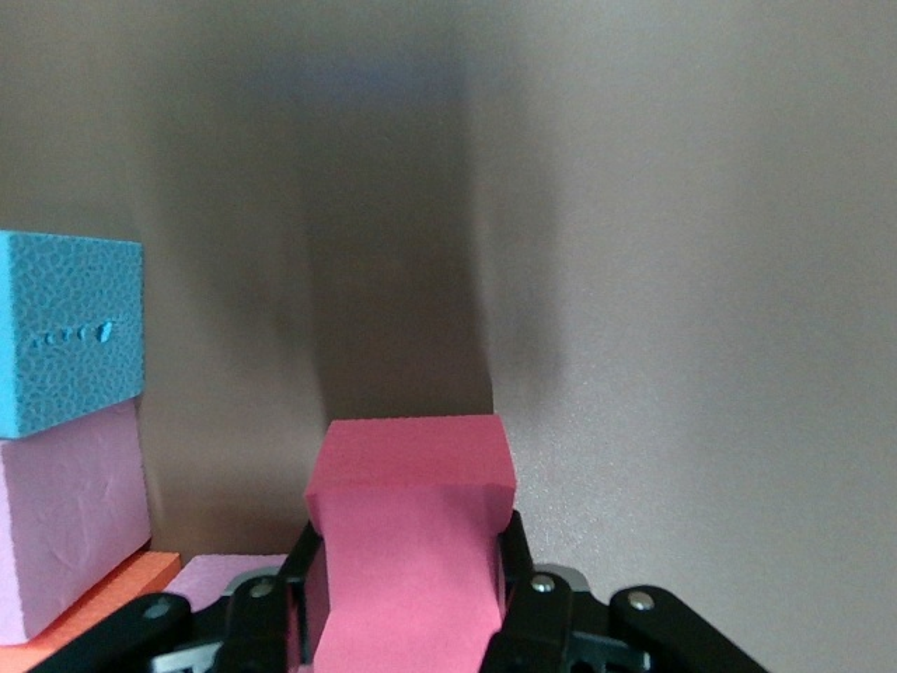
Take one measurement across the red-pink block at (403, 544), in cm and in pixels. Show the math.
Actual size ~ 4.5 cm
Edge pixels: (325, 544), (496, 544)
Apparent size = 496 - 325 = 171 px
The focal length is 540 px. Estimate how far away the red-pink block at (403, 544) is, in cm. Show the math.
Distance = focal length * actual size / apparent size = 540 * 4.5 / 171 = 14.2 cm
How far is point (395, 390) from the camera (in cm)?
20.6
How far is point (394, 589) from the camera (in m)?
0.145
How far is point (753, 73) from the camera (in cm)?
19.1
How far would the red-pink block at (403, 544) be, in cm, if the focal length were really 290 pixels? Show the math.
Distance = focal length * actual size / apparent size = 290 * 4.5 / 171 = 7.6 cm
